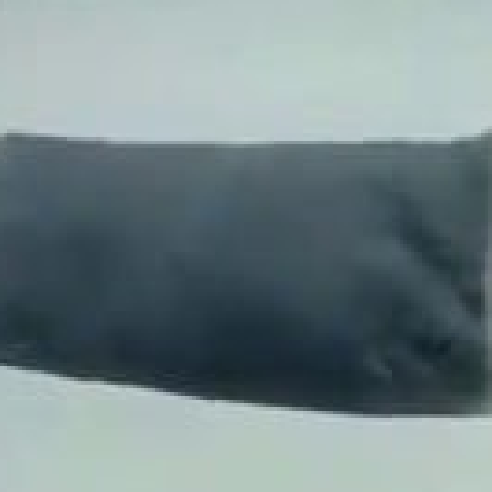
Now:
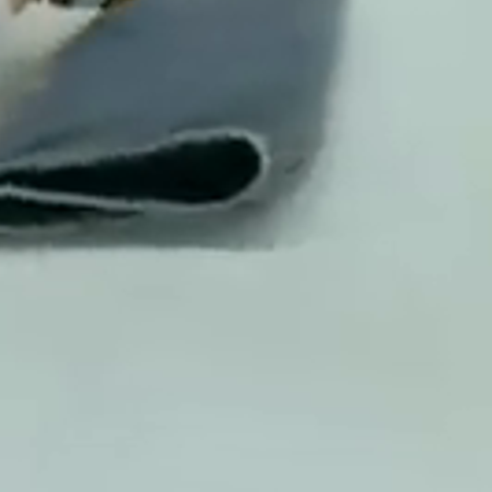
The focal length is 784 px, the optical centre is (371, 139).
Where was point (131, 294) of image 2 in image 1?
[80, 402]
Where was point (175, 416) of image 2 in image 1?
out of view
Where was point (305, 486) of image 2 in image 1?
out of view
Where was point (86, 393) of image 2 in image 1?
out of view
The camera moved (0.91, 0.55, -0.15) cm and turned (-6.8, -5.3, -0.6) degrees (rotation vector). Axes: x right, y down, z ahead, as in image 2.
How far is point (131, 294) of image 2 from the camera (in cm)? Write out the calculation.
Same point in image 1: (80, 402)
Lens distortion: too large to triangulate
Depth by eye ≈ 31.2 cm
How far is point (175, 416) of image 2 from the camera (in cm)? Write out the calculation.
Same point in image 1: out of view, so can't triangulate
Depth by eye ≈ 25.1 cm
